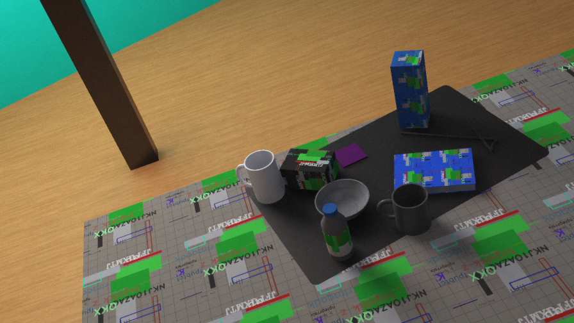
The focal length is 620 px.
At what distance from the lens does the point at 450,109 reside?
5.399ft

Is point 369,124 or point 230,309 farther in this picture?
point 369,124

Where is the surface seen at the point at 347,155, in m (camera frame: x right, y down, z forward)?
(0.156, -0.016, 1.600)

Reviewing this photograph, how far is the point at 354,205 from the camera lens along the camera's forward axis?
1459mm

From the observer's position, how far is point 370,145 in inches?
63.53

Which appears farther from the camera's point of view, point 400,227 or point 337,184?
point 337,184

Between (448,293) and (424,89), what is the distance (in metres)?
0.555

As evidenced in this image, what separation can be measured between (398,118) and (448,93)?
16.1cm

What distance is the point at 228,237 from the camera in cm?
148.6

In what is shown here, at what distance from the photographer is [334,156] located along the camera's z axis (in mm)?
1533

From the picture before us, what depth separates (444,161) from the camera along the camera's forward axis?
1.471m

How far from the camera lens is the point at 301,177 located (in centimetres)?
152.2

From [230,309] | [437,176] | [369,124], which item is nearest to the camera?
[230,309]

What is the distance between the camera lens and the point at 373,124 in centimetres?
167.7

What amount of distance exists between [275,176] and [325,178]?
0.121 meters

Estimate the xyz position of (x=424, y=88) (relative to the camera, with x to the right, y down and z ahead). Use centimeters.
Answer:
(34.4, -18.4, 156.0)

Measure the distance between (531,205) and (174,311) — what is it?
80.4 cm

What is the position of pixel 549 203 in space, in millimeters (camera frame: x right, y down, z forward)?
(561, 90, 1329)

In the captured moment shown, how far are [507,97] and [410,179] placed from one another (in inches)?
15.65

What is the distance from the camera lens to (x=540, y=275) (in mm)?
1202

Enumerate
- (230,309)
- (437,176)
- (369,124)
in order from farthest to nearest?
1. (369,124)
2. (437,176)
3. (230,309)

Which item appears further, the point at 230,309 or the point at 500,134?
the point at 500,134

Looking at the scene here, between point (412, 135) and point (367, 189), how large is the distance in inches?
9.99
